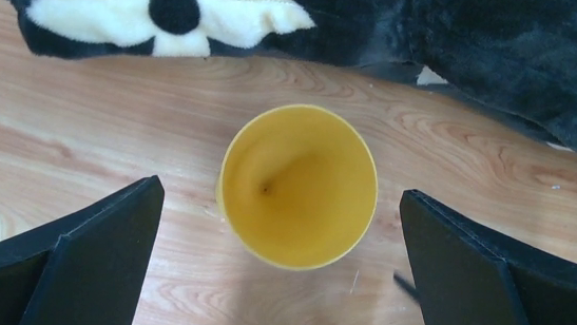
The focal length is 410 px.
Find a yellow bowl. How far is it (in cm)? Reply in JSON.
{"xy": [297, 186], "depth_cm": 30.1}
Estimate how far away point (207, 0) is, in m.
0.25
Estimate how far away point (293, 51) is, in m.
0.27
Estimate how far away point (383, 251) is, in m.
0.38
